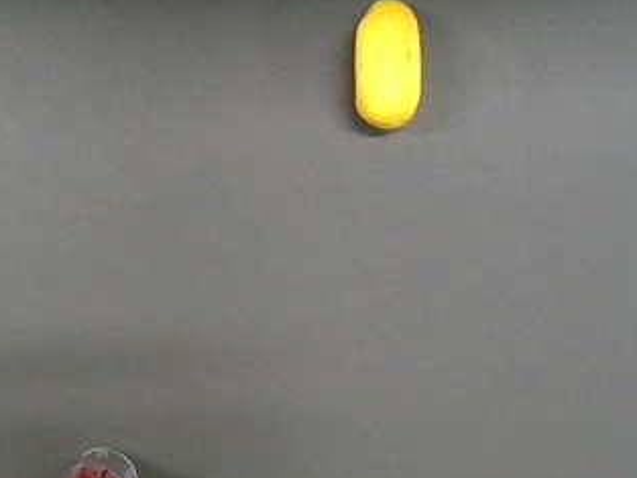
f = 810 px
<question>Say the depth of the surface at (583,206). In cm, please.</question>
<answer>Somewhere near 58.0 centimetres.</answer>
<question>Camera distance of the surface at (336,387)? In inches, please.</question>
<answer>Roughly 23.5 inches.</answer>
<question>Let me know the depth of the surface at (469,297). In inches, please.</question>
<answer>About 23.2 inches from the camera.</answer>
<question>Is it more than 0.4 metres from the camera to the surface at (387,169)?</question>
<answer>Yes.</answer>
